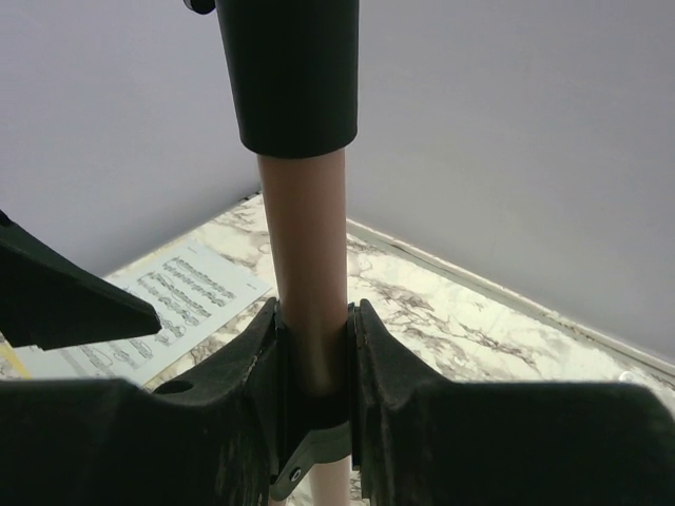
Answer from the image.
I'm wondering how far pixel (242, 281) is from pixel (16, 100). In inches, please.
14.6 in
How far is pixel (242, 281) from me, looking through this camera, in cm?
63.5 cm
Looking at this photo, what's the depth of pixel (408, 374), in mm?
81 mm
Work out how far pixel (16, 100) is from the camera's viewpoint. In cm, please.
51.9 cm
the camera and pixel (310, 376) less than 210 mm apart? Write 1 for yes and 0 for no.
1
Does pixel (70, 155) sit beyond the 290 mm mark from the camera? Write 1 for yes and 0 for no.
1
